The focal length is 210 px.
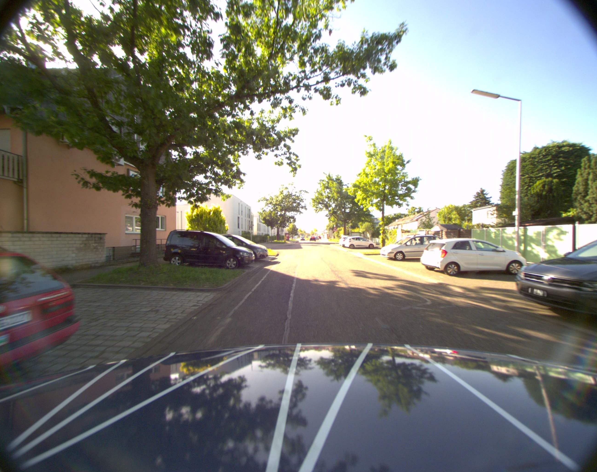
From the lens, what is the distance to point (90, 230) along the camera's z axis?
11.8 metres

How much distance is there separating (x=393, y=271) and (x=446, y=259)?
8.31 ft

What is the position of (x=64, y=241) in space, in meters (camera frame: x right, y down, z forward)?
(-8.68, 0.20, 7.81)

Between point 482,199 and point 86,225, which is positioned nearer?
point 86,225

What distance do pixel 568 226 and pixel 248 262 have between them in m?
16.0

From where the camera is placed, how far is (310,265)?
470 inches

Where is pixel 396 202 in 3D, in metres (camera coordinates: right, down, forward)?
(8.63, -2.94, 18.45)

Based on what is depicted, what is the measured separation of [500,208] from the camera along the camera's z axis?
14228 millimetres

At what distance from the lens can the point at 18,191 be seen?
29.4ft

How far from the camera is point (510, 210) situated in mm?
13391

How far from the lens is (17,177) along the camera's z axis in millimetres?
8829

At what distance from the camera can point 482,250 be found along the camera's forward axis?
9.08 metres

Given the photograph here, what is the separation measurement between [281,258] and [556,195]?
17633 millimetres

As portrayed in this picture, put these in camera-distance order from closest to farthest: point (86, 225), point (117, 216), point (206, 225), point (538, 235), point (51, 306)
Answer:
point (51, 306), point (538, 235), point (86, 225), point (117, 216), point (206, 225)

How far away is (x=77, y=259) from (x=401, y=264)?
50.2 feet

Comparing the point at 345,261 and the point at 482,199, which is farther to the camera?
the point at 482,199

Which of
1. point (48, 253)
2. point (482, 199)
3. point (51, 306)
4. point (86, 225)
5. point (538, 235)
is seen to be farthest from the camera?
point (482, 199)

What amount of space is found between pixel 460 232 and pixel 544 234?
5.22 meters

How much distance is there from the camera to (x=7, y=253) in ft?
20.6

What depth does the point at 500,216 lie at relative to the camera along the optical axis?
1474 cm

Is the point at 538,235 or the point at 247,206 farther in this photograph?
the point at 247,206

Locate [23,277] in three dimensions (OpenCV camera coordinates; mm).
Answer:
(-3180, 480, 2437)

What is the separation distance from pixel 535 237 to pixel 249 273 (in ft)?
45.4
